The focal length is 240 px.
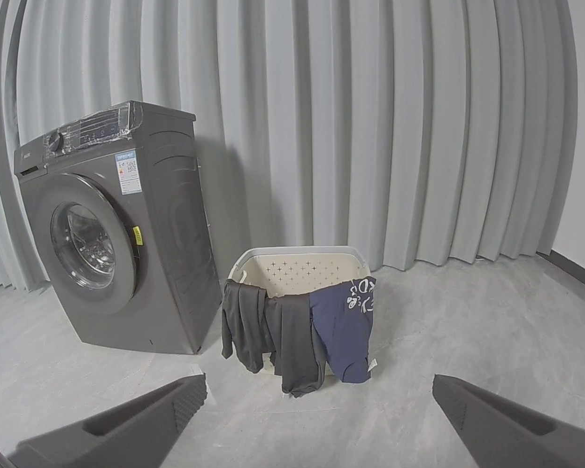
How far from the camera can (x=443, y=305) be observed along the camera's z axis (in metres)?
0.96

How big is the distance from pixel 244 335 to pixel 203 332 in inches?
15.20

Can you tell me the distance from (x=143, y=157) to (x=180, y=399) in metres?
0.67

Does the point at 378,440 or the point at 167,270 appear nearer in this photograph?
the point at 378,440

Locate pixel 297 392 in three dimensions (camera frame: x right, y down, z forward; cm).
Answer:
(0.7, 45.0, 61.6)

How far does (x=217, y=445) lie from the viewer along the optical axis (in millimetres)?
494

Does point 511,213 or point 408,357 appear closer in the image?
point 408,357

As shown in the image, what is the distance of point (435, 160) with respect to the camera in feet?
3.70

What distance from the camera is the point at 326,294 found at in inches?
22.28

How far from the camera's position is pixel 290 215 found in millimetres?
1198

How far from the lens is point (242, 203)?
117.3cm

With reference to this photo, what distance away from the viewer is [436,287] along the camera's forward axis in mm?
1098

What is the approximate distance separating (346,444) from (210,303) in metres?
0.74

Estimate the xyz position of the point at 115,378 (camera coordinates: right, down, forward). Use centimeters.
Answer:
(-65.4, 50.3, 69.1)

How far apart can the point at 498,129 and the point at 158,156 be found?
1.53m

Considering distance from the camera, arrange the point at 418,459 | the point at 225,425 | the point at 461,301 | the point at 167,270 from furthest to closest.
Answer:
the point at 461,301 > the point at 167,270 > the point at 225,425 > the point at 418,459

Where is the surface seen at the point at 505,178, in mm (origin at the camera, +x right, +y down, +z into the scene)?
(1203, -344, 1087)

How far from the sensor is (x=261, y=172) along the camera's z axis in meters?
1.15

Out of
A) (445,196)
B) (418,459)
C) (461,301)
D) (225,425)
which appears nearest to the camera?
(418,459)

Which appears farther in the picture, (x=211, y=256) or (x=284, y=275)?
(x=211, y=256)

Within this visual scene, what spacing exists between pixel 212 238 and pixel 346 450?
1.05m

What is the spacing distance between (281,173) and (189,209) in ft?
1.55

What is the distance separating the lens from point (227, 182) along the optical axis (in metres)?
1.20
